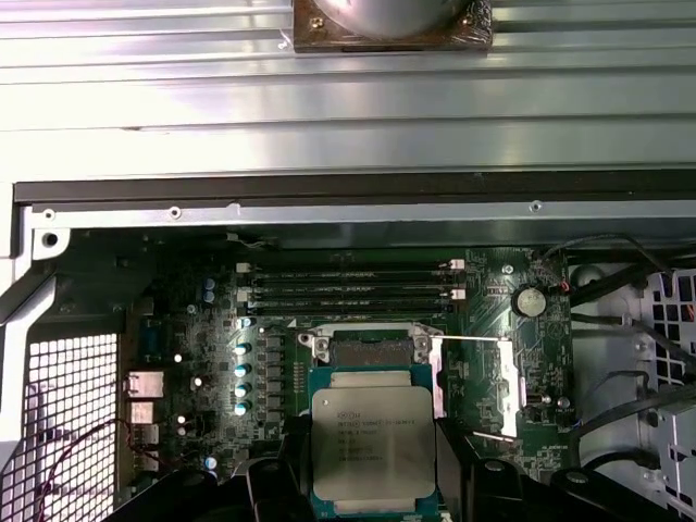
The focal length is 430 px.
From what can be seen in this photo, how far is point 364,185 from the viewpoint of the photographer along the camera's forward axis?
16.6 cm

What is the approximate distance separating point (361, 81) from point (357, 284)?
0.526ft

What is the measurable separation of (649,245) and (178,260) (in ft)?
1.089

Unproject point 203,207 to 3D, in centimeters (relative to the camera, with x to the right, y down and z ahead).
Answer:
(-5.6, -2.3, 16.6)

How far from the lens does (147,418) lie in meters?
0.279

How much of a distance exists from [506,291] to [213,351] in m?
0.214

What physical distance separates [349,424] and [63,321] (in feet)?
0.544

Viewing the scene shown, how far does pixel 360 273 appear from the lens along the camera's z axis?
310mm

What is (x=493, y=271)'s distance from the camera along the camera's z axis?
1.016ft

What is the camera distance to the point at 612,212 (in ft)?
0.535

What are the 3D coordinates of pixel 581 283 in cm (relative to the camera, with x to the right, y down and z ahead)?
(17.6, 1.3, 32.3)

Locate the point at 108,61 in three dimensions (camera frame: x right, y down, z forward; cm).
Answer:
(-19.4, -16.6, 34.4)

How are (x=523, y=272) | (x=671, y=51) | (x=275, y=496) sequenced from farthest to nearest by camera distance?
1. (x=671, y=51)
2. (x=523, y=272)
3. (x=275, y=496)

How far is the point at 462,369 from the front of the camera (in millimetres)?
304

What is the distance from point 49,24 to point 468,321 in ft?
1.342

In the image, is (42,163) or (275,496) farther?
(42,163)

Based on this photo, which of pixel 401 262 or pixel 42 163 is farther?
pixel 42 163

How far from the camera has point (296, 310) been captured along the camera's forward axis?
1.014 ft

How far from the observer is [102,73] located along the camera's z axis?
0.343m

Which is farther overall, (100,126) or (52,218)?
(100,126)

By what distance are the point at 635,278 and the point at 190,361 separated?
0.329 m

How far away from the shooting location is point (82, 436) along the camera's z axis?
0.783ft

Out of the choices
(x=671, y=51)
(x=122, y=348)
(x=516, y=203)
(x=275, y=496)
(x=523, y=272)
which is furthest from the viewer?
(x=671, y=51)
